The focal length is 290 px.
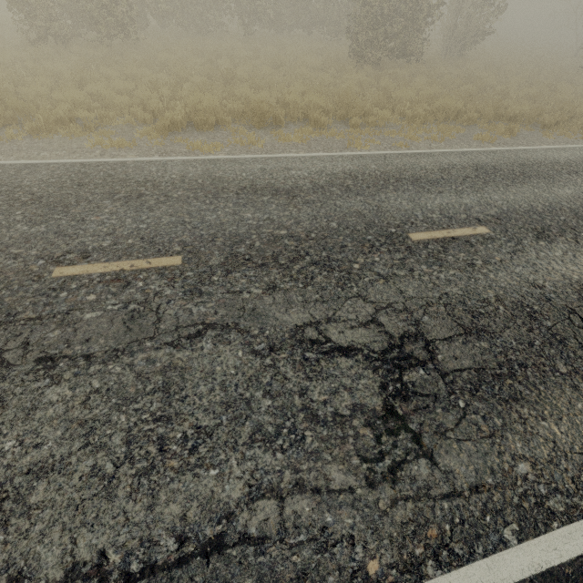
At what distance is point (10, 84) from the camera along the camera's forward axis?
8.88m

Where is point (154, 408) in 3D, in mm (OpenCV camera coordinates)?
(-1222, 1043, 2598)

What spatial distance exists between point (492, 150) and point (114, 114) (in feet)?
34.1

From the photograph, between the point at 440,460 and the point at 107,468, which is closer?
the point at 107,468

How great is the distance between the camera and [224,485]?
2.27m

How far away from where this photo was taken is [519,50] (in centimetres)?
2658

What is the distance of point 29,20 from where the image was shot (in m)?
12.1

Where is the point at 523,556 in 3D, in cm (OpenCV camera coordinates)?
(171, 195, 215)

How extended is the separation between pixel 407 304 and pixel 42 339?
4059 mm

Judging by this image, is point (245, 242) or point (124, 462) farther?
point (245, 242)

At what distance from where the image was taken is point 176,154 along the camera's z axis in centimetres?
679

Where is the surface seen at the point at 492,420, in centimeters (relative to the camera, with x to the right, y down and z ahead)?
(191, 123, 278)

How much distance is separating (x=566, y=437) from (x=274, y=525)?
2.78 meters

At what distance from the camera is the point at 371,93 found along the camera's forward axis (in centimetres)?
1158

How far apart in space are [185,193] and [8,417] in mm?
3926

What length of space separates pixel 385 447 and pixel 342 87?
12206 mm

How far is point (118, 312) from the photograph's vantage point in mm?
3246

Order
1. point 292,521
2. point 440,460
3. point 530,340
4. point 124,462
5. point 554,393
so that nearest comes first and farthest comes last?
point 292,521, point 124,462, point 440,460, point 554,393, point 530,340

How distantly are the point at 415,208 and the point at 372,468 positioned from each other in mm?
4477

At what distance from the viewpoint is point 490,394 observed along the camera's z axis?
116 inches

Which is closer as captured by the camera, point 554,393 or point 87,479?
point 87,479

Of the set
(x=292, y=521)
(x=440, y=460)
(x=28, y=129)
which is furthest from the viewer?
(x=28, y=129)

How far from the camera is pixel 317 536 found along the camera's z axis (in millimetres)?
2117
